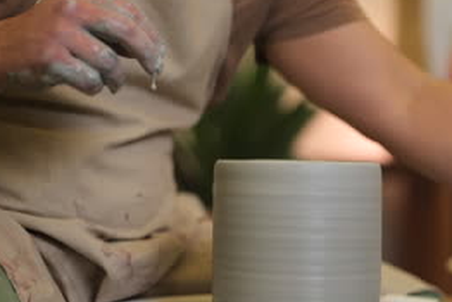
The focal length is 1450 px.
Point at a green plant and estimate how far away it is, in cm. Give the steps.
Location: (240, 130)
Endpoints: (176, 176), (285, 94)
Apparent size = sqrt((285 - 176)^2 + (176 - 94)^2) = 136 px
Physical size ≈ 26.6 cm
Depth = focal length * physical size / apparent size = 1450 * 26.6 / 136 = 283.6 cm
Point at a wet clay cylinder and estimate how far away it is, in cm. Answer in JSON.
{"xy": [297, 259], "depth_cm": 126.5}
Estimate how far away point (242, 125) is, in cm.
281.8
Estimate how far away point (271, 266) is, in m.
1.270
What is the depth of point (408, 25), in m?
3.642
